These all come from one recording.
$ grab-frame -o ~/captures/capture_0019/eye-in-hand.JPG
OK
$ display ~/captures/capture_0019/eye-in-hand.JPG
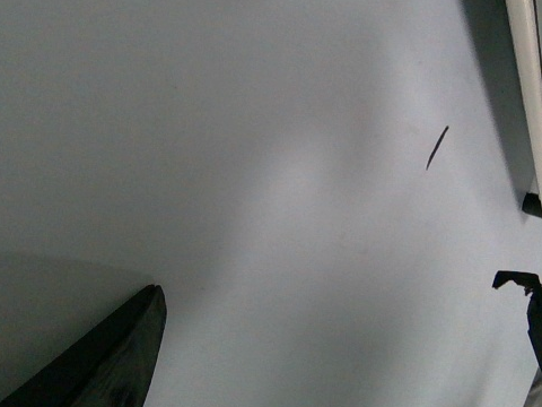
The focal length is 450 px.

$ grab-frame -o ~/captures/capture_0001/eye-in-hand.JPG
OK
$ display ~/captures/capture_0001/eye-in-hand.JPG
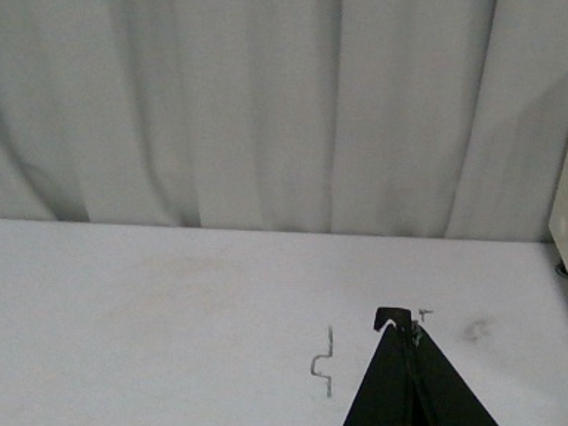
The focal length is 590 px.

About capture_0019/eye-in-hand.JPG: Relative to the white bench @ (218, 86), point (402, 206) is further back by eight centimetres.
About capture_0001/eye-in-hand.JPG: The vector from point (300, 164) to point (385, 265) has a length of twelve centimetres.
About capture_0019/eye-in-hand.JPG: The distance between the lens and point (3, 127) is seven centimetres.
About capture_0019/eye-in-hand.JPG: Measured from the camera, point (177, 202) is ten centimetres away.
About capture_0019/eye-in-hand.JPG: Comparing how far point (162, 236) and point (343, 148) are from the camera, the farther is point (343, 148).
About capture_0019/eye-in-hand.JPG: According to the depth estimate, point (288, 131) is twelve centimetres from the camera.
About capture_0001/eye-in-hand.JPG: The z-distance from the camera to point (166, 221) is sixty-two centimetres.
